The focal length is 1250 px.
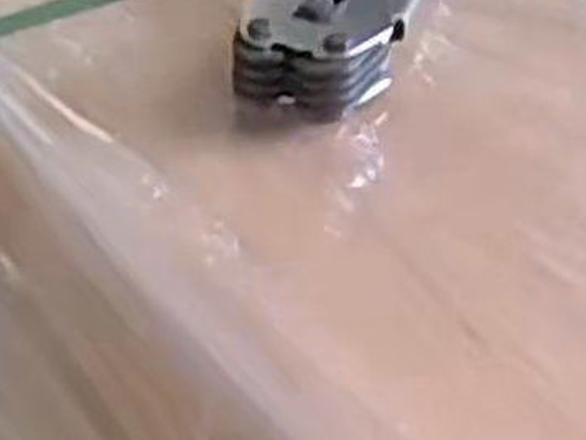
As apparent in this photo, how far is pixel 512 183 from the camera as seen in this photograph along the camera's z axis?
588mm

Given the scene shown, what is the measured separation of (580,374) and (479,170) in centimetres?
13.9

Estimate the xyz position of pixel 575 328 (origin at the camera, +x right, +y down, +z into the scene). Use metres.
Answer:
(0.115, 0.044, 0.511)

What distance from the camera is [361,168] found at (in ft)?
1.981

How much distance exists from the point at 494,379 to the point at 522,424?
0.025 metres

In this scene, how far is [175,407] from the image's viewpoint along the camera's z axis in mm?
511

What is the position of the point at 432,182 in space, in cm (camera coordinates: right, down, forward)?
(6.6, -1.8, 59.2)

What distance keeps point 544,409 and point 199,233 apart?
0.169 metres

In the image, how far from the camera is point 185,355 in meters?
0.489

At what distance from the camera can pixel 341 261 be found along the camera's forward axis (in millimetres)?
539

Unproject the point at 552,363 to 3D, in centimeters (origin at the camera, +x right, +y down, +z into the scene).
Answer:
(10.3, 5.7, 49.5)

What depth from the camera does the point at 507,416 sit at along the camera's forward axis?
469 millimetres

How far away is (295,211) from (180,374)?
0.109m

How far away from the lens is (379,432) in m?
0.454

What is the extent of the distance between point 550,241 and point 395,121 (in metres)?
0.121

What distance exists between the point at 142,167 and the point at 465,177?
0.152 m

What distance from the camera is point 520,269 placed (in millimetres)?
538

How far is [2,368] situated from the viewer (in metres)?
0.727
